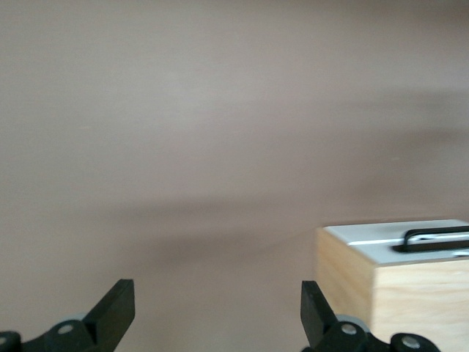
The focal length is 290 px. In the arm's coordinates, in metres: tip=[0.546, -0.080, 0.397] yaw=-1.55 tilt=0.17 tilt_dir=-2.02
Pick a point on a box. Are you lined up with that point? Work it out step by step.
Box: at (396, 293)
Going straight down, the gripper lands at: (201, 179)
Error right in the picture: about 0.270 m
Error up in the picture: about -0.148 m
Picture right, in the arm's axes = (cos(yaw), sin(yaw)) = (cos(-1.55), sin(-1.55)) = (0.021, -1.000)
Picture up, in the arm's axes = (-sin(yaw), cos(yaw)) = (1.000, 0.021)
Move = error right * picture right + error up * picture up = 0.270 * (0.021, -1.000) + (-0.148) * (1.000, 0.021) = (-0.142, -0.273) m
Goal = tip + move = (0.546, -0.080) + (-0.142, -0.273) = (0.404, -0.353) m
Distance to move = sqrt((-0.142)^2 + (-0.273)^2) = 0.308 m
Lined up (within 0.02 m)? 0.308 >= 0.02, so no
